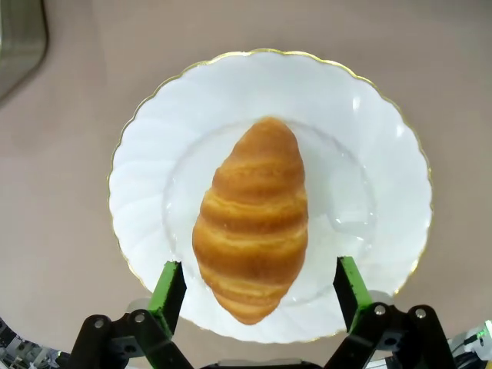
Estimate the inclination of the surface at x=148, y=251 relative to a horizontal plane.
Approx. 7 deg
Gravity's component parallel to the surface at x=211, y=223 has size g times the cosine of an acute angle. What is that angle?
Approx. 46 deg
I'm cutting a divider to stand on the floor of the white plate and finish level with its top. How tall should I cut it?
Approx. 0.9 centimetres
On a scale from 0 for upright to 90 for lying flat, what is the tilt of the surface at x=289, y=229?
Approx. 51 deg
